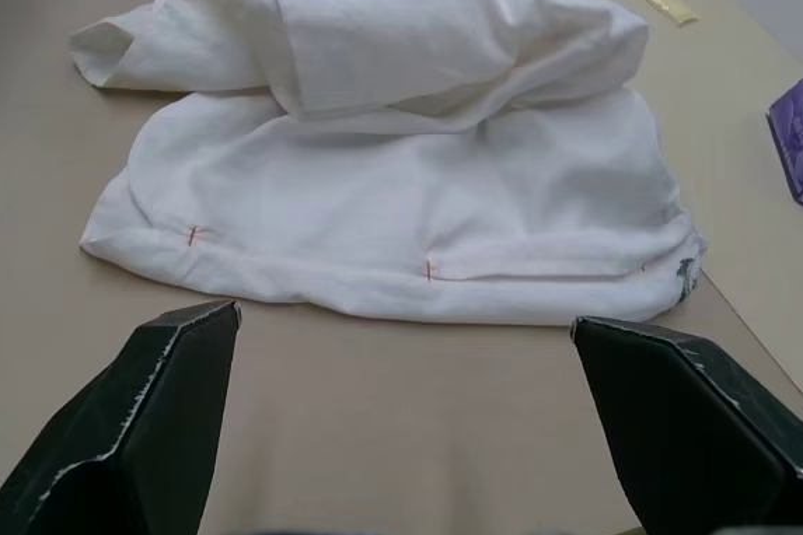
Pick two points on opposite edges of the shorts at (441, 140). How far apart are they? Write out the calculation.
Actual span ≈ 27.0 cm
Edges: (135, 140), (659, 140)
Span in the image = 659 - 135 = 524 px
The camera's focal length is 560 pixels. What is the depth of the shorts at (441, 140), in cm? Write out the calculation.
Distance from the camera = focal length * actual span / span in the image = 560 * 27.0 / 524 = 28.9 cm
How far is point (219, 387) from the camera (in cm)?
9.0
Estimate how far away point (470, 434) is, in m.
0.23
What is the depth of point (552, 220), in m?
0.30
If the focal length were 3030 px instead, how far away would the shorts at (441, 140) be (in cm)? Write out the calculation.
Distance from the camera = focal length * actual span / span in the image = 3030 * 27.0 / 524 = 156.1 cm
